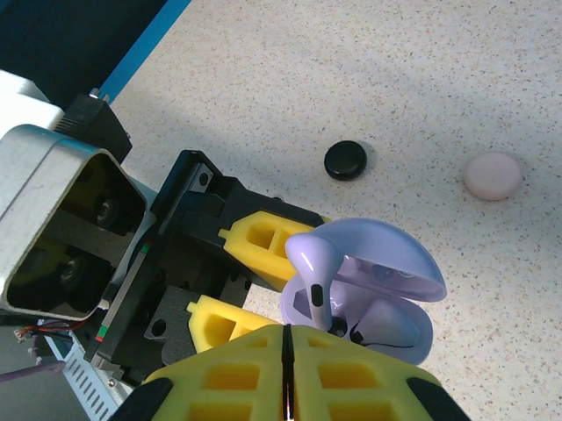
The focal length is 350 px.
Q: The gripper's maximum opening is 0.03 m. Is the black case at pixel x=345, y=160 too wide to go between the fingers?
A: Yes.
Q: For the pink case at pixel x=493, y=175 to end up horizontally centred in the image, which way sideways does it need to move?
A: Left.
Q: Horizontally in the photo, is the path from the pink case at pixel x=493, y=175 to the black case at pixel x=345, y=160 to the right or to the left?
A: Left.
